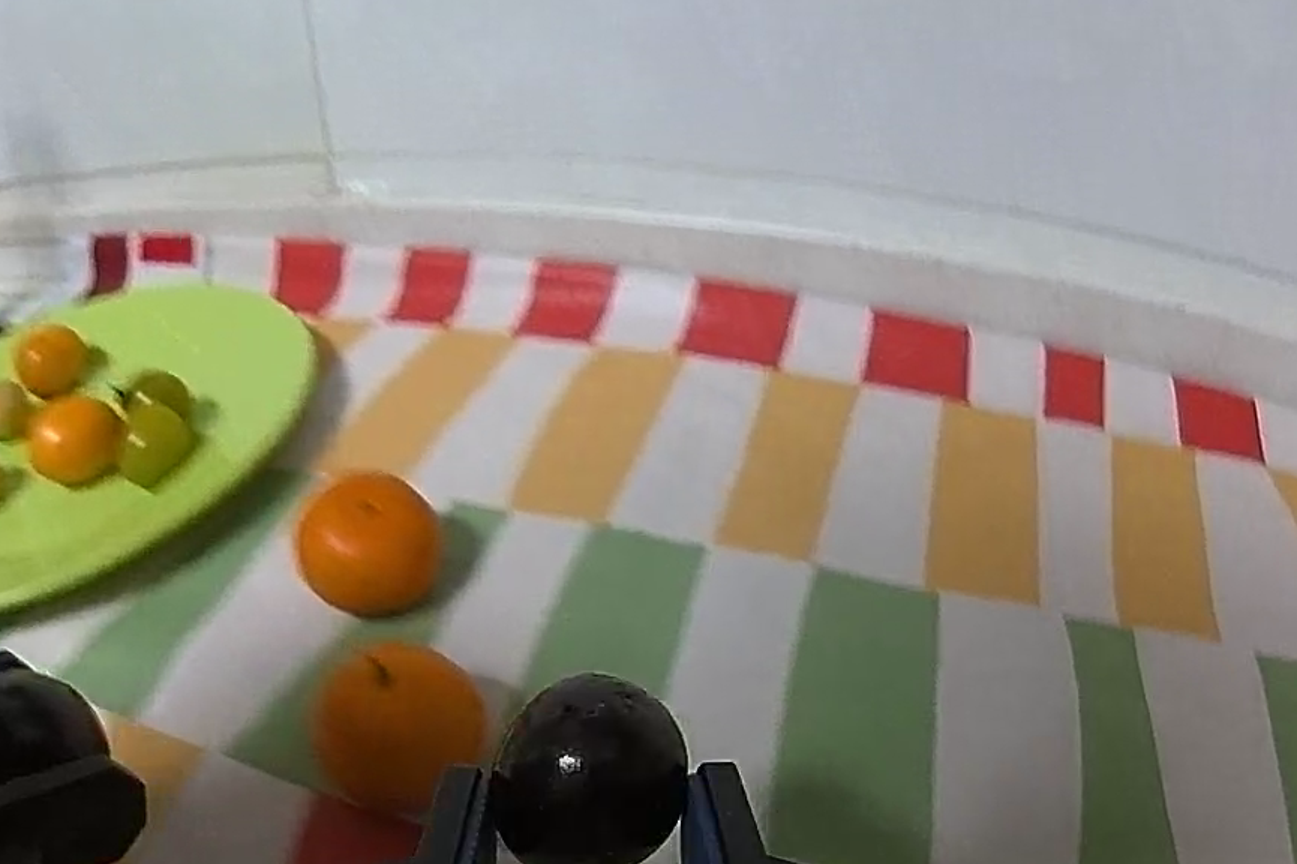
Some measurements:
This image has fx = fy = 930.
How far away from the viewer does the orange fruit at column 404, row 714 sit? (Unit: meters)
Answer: 0.194
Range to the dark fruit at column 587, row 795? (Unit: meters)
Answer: 0.109
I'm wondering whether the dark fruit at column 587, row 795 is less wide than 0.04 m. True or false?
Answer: true
